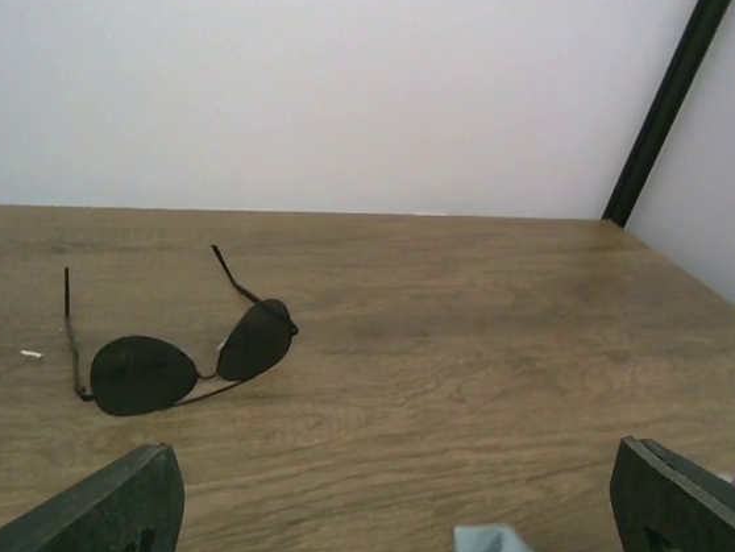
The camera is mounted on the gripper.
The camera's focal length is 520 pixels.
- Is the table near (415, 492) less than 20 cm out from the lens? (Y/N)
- N
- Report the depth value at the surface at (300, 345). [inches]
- 16.3 in
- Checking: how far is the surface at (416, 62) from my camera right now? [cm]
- 61.5 cm
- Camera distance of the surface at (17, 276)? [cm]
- 43.3 cm
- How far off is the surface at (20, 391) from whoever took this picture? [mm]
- 331 mm
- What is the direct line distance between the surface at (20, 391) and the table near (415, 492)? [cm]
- 25.5 cm
